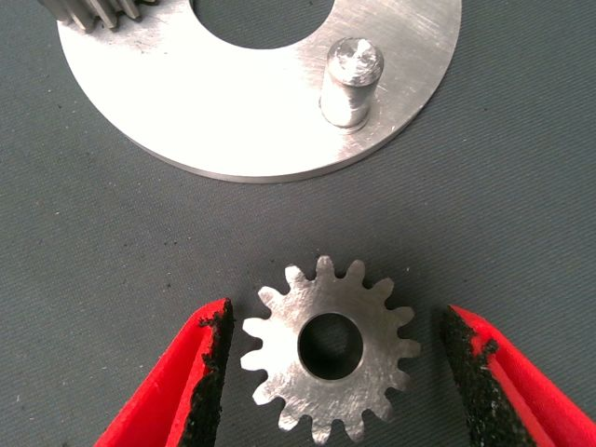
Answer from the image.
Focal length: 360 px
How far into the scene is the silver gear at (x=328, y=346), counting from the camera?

about 10.4 cm

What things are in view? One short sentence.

There are two toothed gears, a round plate with a peg, two red and black gripper fingers and a dark surface.

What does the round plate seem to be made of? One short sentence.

It seems to be made of shiny metal.

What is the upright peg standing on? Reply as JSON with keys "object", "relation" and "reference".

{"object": "upright peg", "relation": "on", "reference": "round plate with a hole"}

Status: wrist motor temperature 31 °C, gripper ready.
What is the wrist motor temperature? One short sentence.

The wrist motor temperature is 31 °C.

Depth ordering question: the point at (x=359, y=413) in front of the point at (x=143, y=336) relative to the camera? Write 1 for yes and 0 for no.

1

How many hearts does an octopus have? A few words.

Three hearts

